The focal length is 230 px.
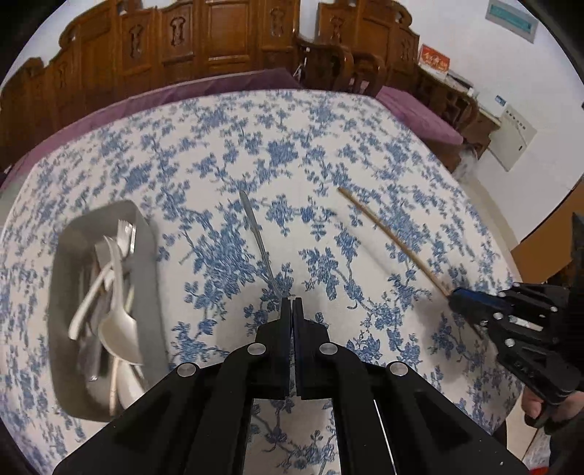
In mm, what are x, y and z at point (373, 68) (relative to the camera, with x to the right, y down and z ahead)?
(274, -601, 534)

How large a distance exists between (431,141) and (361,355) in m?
0.987

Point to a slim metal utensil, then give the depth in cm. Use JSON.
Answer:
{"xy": [255, 234], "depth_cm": 24.5}

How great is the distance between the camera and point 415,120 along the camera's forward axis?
713 mm

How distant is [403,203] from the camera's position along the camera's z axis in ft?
0.994

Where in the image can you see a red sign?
(434, 60)

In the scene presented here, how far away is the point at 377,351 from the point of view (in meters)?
0.193

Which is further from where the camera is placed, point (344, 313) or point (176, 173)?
point (176, 173)

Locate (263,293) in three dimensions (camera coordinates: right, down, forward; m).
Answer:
(-0.027, 0.043, 0.212)

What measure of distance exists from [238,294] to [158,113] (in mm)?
467

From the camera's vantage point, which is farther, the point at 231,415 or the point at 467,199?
the point at 467,199

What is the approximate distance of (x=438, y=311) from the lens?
221 millimetres

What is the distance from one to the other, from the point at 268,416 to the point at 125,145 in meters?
0.485

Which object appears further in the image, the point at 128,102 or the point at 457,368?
the point at 128,102

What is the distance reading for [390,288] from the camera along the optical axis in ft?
0.753

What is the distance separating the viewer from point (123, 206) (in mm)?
188

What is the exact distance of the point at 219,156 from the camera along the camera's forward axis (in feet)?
1.005

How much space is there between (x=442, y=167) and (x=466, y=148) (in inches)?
47.89

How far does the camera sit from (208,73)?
781 millimetres
